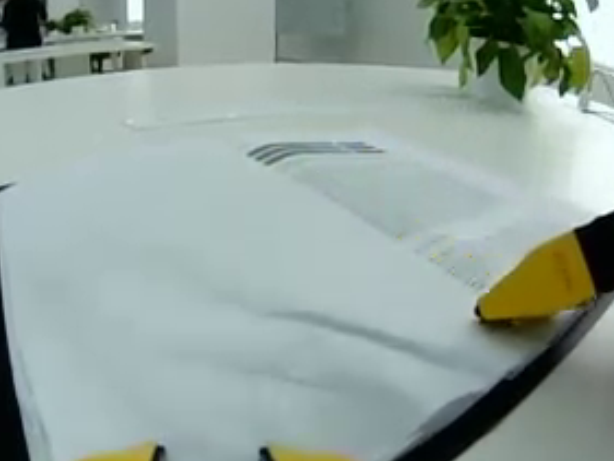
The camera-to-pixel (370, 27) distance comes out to 311.1 cm.
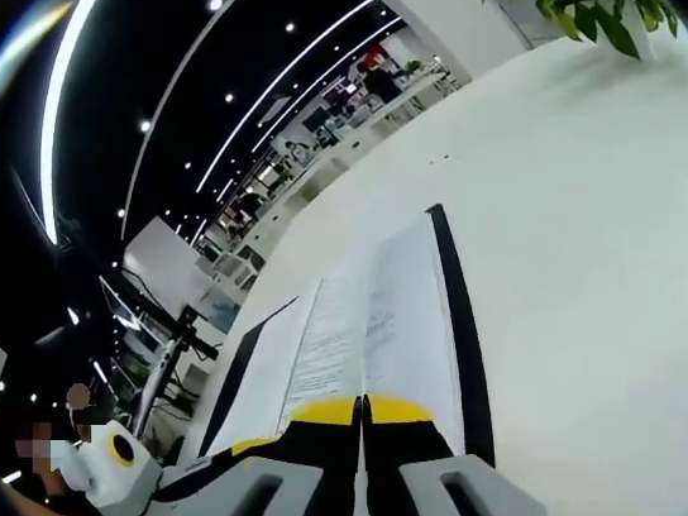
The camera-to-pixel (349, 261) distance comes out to 37.0 cm.
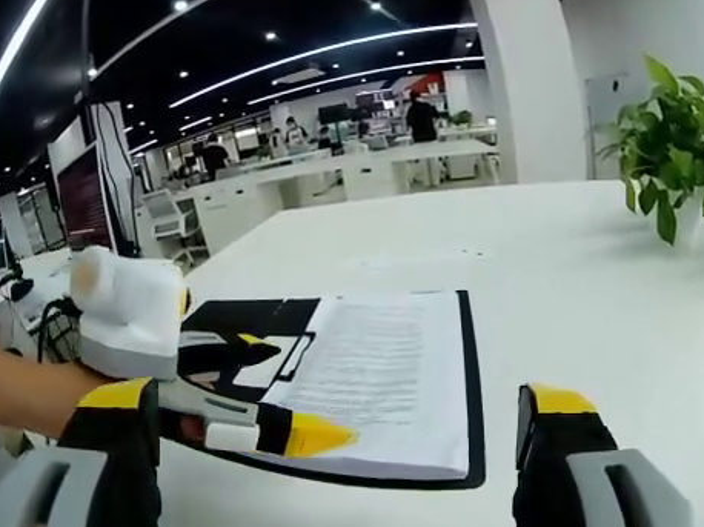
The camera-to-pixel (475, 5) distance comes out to 220.8 cm.
